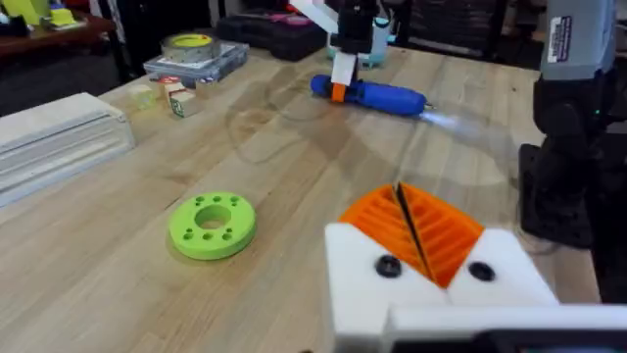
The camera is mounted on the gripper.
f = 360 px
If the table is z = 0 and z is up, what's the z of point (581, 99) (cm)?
13.8 cm

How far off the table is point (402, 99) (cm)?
2.8 cm

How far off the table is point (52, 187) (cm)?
0.0 cm

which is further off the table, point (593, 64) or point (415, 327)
point (415, 327)

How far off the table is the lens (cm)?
28.4 cm

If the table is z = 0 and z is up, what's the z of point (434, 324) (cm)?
22.1 cm

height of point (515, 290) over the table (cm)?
21.3 cm

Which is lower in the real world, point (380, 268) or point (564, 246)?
point (564, 246)

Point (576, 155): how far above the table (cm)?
7.6 cm

